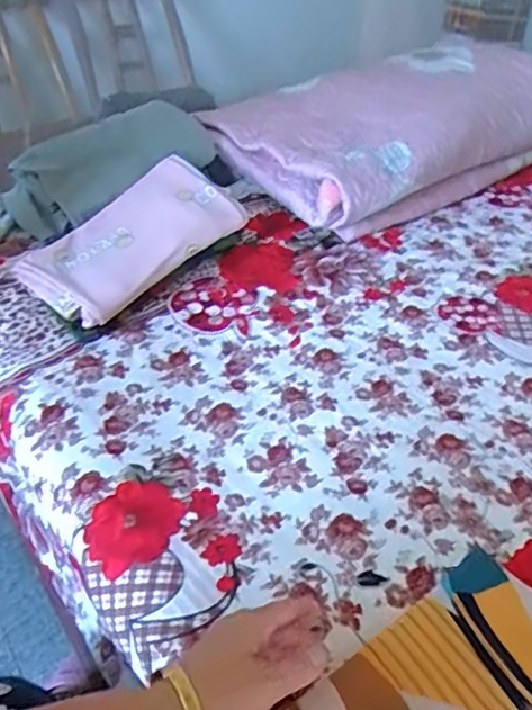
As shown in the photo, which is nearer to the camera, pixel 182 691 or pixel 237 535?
pixel 182 691

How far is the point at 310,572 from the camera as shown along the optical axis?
1.686 ft

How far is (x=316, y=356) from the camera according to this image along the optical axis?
726 mm

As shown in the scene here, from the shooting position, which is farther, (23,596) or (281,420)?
(23,596)

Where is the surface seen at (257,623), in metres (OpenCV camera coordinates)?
(-0.005, 0.167, 0.403)

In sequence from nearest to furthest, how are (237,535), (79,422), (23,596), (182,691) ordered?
(182,691) → (237,535) → (79,422) → (23,596)

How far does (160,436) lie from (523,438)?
1.192 feet

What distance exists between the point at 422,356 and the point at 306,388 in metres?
0.153

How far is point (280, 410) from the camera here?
655 millimetres

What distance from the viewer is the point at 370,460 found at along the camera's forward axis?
0.607m

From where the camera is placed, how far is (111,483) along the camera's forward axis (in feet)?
1.880

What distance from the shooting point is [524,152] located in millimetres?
1145

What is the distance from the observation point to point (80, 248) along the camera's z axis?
78.4cm

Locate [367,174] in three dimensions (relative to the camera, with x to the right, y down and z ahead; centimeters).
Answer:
(14.6, -26.0, 90.2)

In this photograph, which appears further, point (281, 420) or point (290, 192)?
point (290, 192)

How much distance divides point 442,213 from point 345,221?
0.695 ft

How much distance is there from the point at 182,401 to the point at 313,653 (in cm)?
31.1

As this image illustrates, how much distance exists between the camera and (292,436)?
2.067 ft

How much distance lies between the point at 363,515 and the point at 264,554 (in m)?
0.096

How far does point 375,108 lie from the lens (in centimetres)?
99.9

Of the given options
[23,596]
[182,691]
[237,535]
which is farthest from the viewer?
[23,596]

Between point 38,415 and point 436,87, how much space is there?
0.796 m

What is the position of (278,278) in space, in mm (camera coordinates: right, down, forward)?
(17, -102, 837)
